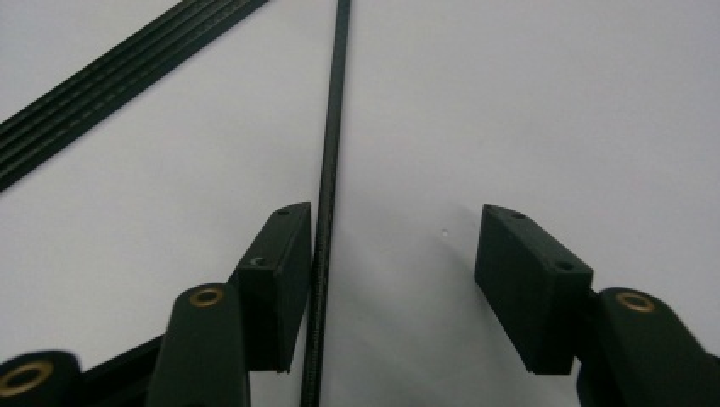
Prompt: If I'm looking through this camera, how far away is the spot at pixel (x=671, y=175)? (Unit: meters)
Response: The camera is 0.129 m from the spot at pixel (x=671, y=175).

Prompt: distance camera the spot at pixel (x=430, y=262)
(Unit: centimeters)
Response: It's roughly 11.3 cm from the lens.

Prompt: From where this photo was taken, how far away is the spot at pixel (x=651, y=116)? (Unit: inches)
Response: About 5.5 in from the camera.

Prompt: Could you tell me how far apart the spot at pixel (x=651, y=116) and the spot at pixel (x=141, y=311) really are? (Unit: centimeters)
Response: Roughly 19.0 cm.

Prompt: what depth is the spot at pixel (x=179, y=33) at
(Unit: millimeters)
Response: The depth is 147 mm.

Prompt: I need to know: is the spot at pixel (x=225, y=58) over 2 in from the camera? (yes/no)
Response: Yes.

